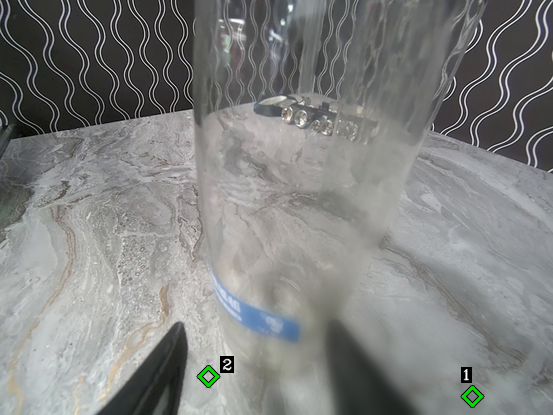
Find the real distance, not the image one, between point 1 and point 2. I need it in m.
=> approximately 0.164 metres
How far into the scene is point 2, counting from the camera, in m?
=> approximately 0.147 metres
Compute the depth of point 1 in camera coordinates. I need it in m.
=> approximately 0.156 metres
